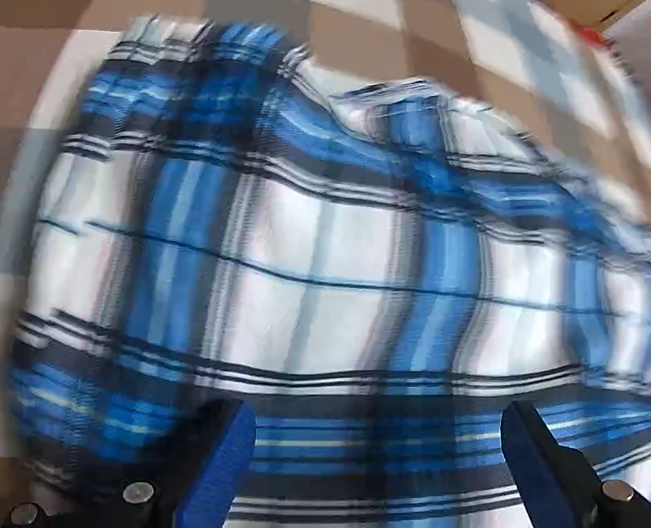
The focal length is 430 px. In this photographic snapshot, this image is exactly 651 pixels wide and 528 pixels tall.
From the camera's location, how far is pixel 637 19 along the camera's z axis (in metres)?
1.420

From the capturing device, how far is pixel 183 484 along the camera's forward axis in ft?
0.243

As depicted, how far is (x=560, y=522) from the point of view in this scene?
2.52 inches

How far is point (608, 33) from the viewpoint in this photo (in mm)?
1586

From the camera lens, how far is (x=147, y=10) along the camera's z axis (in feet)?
0.615

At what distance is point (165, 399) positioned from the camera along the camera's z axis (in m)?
0.108

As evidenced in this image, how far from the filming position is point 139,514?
0.064 meters

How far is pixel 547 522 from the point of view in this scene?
70 mm

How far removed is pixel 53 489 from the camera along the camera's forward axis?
91mm
